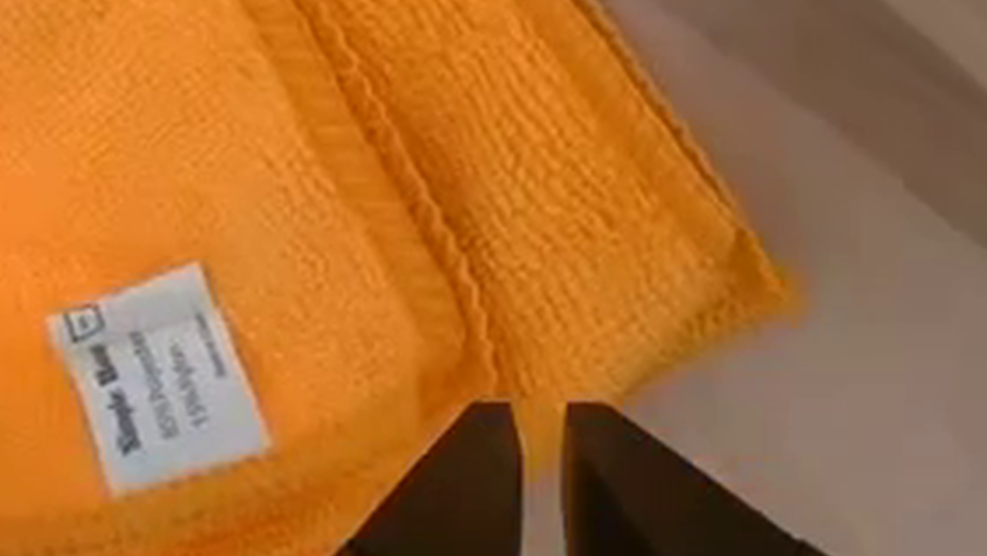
The picture puts the white label at a depth of 142 millimeters.
The white label is roughly 21 millimeters across.
